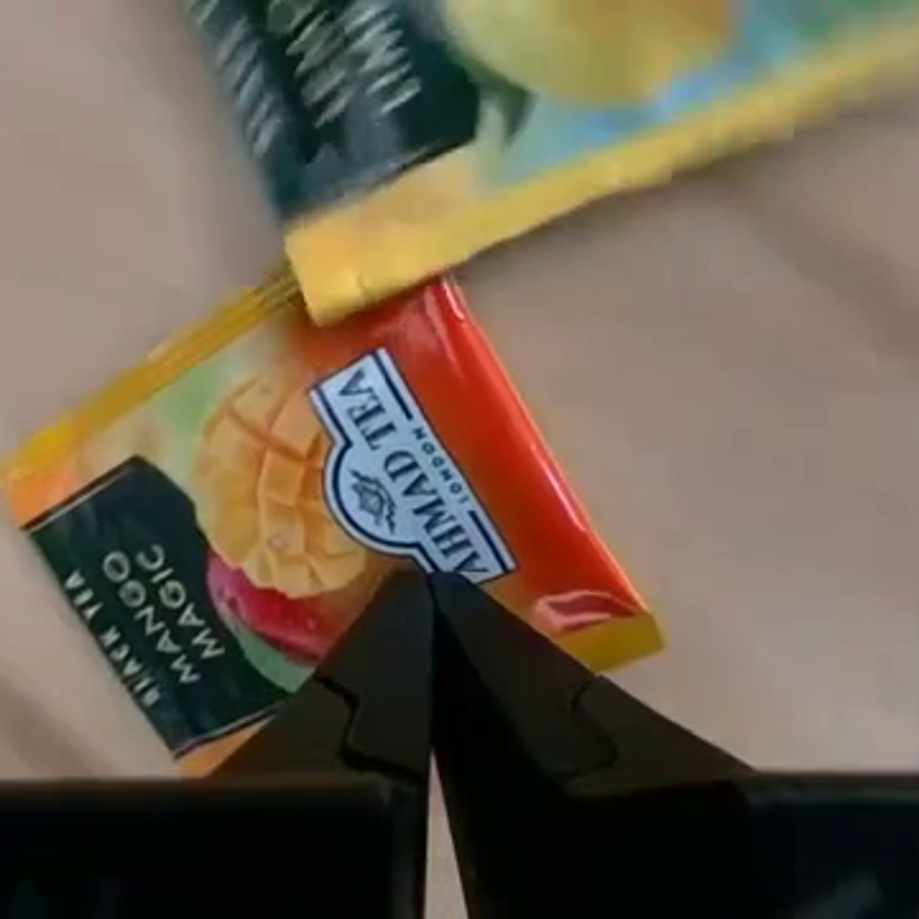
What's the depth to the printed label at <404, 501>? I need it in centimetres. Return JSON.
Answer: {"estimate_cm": 10.1}
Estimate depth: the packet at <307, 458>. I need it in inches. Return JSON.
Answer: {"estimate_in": 4.1}
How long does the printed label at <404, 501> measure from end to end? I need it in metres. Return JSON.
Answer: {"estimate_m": 0.028}
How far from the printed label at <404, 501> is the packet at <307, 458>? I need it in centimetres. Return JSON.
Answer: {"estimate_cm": 1.3}
